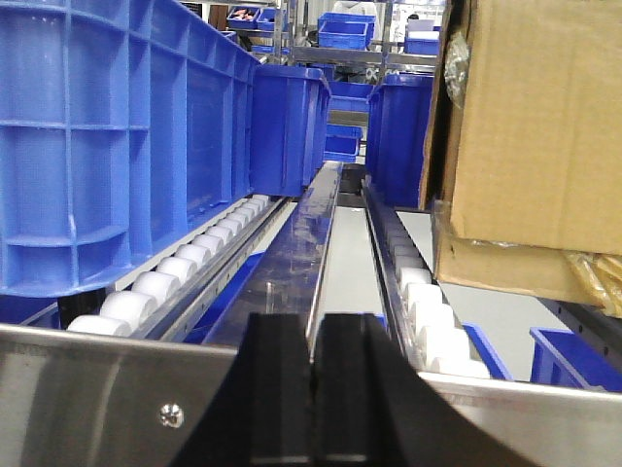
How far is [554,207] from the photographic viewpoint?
0.305 meters

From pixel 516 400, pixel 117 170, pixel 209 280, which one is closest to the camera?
pixel 516 400

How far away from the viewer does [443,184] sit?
34.3 centimetres

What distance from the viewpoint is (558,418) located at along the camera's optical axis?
16.7 centimetres

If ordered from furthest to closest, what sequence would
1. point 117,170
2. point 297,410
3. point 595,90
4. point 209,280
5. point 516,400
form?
point 209,280, point 595,90, point 117,170, point 516,400, point 297,410

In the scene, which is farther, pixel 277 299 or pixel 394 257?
pixel 394 257

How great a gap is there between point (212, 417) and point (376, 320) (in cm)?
4.4

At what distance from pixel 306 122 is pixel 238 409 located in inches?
24.02

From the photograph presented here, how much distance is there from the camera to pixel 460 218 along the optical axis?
31.4 centimetres

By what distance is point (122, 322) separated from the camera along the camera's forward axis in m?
0.244

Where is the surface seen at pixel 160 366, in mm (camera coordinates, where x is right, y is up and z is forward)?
(-49, -49, 159)

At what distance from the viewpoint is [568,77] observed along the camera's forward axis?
293mm

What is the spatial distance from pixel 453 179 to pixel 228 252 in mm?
208

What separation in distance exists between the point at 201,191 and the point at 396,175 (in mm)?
332

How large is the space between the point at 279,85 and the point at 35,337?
19.94 inches

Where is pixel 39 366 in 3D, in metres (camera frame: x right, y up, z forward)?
(-0.091, -0.051, 0.165)

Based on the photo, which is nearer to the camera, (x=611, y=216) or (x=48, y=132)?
(x=48, y=132)

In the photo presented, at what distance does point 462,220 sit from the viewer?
314 millimetres

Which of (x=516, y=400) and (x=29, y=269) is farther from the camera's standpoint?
(x=29, y=269)

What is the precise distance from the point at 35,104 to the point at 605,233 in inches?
12.88

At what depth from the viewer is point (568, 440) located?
16.9 centimetres

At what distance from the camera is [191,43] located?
13.77 inches

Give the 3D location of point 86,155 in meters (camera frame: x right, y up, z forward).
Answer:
(-0.108, 0.031, 0.235)
